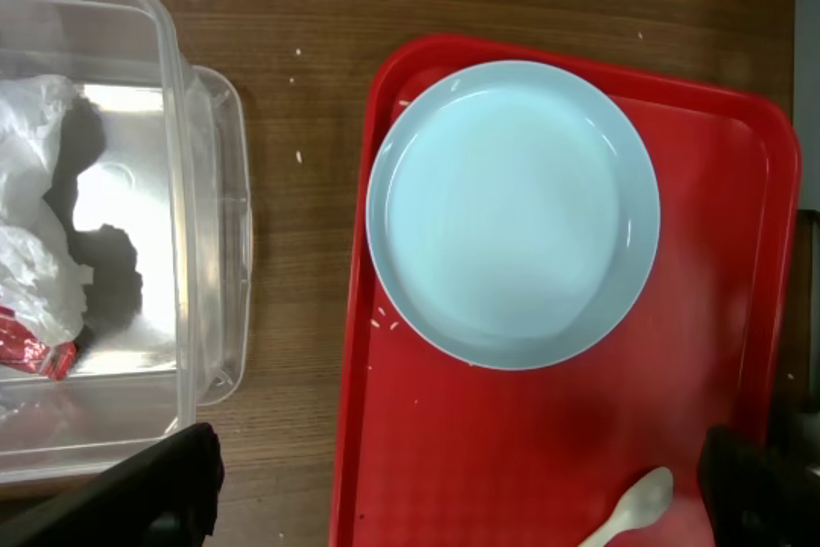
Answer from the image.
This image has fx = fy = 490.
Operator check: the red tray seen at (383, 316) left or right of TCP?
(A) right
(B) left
(B) left
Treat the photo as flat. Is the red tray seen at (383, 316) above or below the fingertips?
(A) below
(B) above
(B) above
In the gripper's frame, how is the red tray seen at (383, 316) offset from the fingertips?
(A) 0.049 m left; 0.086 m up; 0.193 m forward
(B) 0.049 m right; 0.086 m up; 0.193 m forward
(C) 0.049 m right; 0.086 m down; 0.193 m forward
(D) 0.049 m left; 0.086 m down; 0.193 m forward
(D) 0.049 m left; 0.086 m down; 0.193 m forward
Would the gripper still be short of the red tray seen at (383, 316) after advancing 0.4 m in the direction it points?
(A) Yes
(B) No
(B) No
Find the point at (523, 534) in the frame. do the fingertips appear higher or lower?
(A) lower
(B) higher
(B) higher
